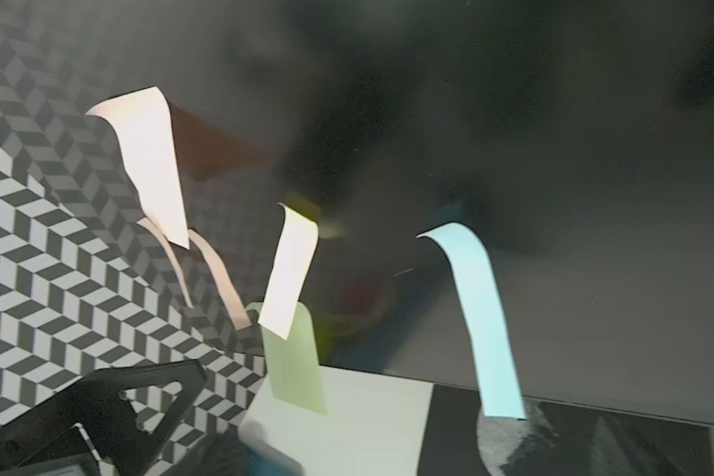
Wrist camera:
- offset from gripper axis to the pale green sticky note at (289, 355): left: 2.2 inches, then down: 6.0 inches
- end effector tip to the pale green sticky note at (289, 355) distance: 9.0 inches
